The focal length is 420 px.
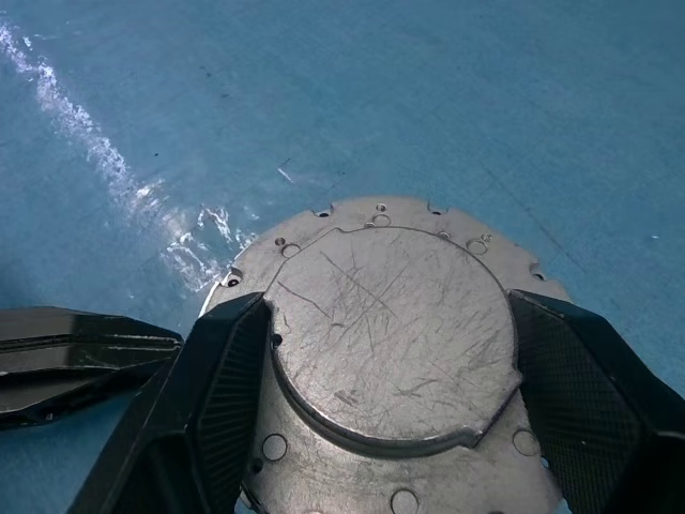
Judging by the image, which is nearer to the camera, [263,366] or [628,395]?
[628,395]

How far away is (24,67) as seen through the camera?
23.2 centimetres

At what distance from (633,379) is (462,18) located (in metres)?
0.228

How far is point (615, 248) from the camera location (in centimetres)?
16.3

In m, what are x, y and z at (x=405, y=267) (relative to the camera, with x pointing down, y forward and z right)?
(0.002, 0.102, 0.016)

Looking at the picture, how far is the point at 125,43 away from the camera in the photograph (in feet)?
0.780

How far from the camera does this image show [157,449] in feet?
0.193

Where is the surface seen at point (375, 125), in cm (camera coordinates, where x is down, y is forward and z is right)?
(-6.2, 19.9, 1.7)

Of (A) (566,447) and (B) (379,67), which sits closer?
(A) (566,447)

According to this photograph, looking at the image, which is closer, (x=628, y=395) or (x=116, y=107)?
(x=628, y=395)

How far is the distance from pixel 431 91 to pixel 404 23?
5.6 centimetres

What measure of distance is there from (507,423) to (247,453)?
52mm

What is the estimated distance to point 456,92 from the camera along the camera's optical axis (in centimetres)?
20.6

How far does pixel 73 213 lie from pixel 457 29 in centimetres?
21.4

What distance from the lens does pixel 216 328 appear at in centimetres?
8.0

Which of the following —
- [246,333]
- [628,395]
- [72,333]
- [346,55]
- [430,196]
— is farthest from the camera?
[346,55]

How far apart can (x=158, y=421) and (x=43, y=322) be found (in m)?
0.080

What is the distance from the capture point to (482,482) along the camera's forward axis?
0.257ft

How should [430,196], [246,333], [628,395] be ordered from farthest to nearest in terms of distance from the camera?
[430,196], [246,333], [628,395]

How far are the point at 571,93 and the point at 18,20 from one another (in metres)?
0.315

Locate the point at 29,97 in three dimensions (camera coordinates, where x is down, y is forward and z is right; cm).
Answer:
(-8.4, 22.0, -16.3)

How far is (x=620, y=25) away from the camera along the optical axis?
22.5cm

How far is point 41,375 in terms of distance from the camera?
112 millimetres
